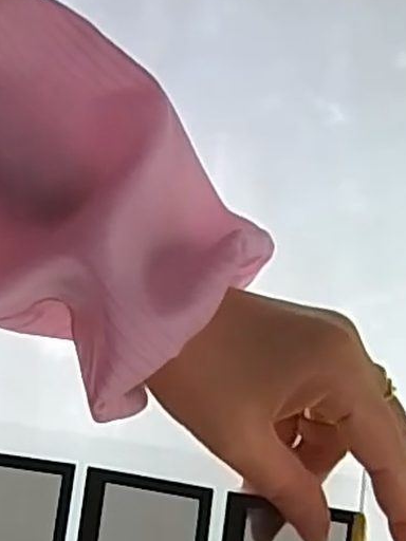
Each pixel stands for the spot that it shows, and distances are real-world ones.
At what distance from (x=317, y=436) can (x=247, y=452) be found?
39 millimetres

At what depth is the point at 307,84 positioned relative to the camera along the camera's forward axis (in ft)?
1.240

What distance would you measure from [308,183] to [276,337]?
12.2 cm

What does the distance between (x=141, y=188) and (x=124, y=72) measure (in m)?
0.060

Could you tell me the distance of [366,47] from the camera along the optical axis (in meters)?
0.387

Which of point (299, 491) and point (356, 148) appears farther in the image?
point (356, 148)

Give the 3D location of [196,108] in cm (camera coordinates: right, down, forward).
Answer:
(-0.4, -8.2, 37.5)

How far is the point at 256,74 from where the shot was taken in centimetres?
37.8

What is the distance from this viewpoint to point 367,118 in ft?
1.244

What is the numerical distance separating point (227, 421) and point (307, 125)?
168mm

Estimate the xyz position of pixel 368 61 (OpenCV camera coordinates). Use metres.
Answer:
(0.083, -0.106, 0.385)

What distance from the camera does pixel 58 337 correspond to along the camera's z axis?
12.81 inches

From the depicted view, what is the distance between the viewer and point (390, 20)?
0.391 metres

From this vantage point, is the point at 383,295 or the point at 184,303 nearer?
the point at 184,303

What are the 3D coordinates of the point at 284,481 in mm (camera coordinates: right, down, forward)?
(29, 77, 280)

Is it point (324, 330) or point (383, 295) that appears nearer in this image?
point (324, 330)

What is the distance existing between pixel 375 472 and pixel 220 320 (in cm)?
7.4

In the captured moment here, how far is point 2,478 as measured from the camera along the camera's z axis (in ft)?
0.998

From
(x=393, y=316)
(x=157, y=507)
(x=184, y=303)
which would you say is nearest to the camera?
(x=184, y=303)

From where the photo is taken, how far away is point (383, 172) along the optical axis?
0.375 m

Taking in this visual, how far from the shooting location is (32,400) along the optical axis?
12.38 inches

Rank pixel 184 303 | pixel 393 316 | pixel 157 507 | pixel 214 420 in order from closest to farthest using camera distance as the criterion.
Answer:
1. pixel 184 303
2. pixel 214 420
3. pixel 157 507
4. pixel 393 316

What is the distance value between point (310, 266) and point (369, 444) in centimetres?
11.6
